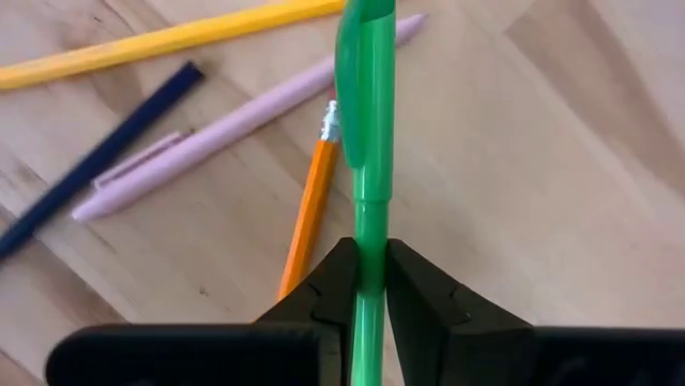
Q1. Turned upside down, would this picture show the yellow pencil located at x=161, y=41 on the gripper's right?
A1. yes

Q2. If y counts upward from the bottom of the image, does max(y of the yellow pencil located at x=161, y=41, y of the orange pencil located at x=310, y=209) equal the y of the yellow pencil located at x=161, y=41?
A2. yes

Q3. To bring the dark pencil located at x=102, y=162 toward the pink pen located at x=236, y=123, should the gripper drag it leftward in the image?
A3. no

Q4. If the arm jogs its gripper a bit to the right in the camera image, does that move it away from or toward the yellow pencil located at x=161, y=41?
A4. away from

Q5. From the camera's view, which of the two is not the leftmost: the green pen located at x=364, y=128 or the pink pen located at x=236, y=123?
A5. the green pen

